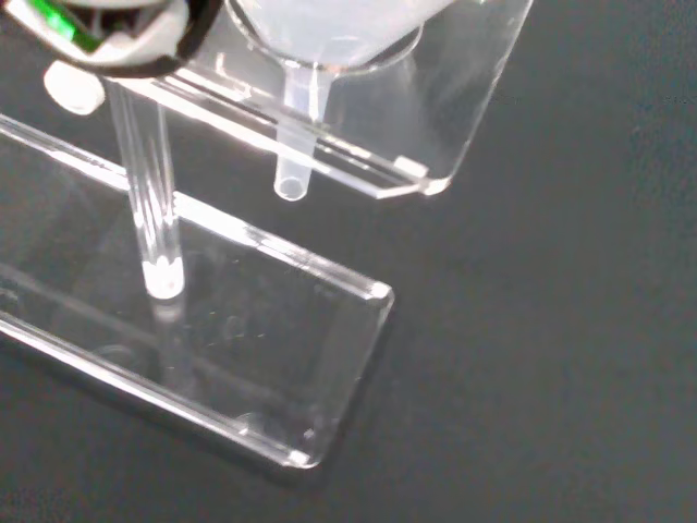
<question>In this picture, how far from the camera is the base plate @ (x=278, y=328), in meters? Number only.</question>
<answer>0.319</answer>
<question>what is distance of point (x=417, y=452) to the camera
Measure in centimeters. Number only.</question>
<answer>30.1</answer>
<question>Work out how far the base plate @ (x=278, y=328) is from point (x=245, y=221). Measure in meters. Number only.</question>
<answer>0.063</answer>
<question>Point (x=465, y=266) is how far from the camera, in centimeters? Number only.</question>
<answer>35.7</answer>
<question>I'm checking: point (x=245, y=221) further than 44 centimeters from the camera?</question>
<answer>No</answer>
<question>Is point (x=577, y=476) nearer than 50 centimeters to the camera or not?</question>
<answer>Yes</answer>
